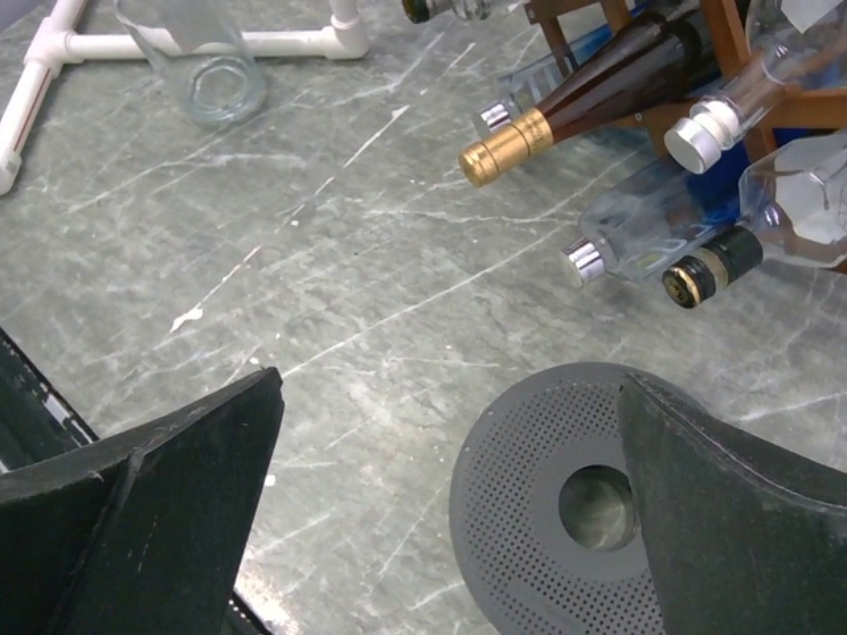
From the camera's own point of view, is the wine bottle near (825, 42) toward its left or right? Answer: Right
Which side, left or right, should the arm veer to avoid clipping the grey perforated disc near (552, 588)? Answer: Left
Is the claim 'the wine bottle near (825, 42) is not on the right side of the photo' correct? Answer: No
